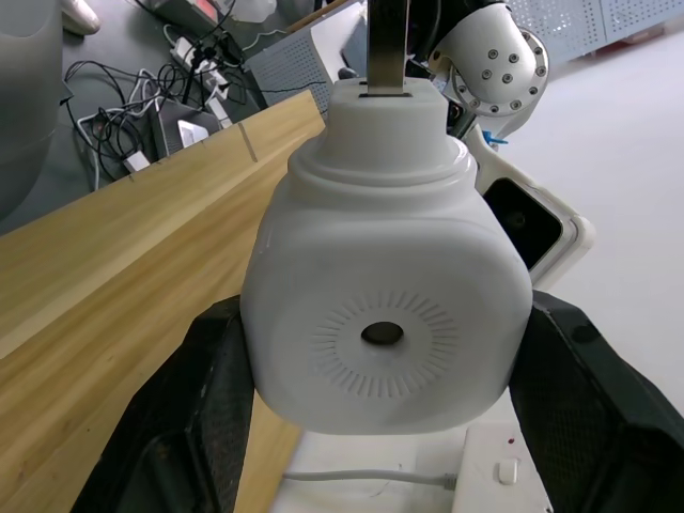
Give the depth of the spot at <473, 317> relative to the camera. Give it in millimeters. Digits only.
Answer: 79
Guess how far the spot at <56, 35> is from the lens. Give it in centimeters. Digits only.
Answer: 31
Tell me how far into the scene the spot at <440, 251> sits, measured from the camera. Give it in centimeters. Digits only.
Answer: 7
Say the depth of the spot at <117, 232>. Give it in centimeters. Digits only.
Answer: 29
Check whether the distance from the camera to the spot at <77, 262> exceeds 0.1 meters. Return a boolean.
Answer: true
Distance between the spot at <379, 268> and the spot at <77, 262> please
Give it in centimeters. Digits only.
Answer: 25
